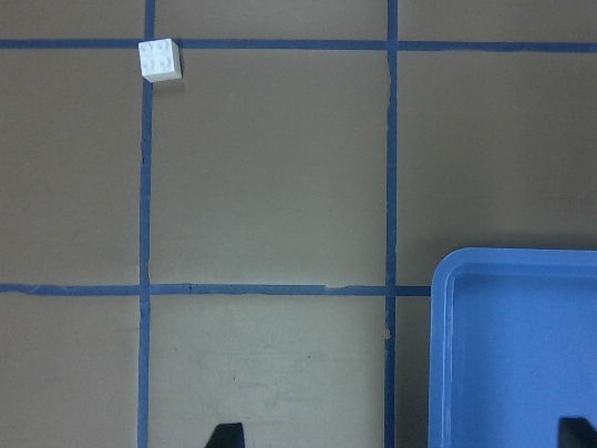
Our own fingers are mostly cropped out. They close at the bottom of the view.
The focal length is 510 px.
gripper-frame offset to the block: 200 millimetres left, 200 millimetres up, 341 millimetres forward
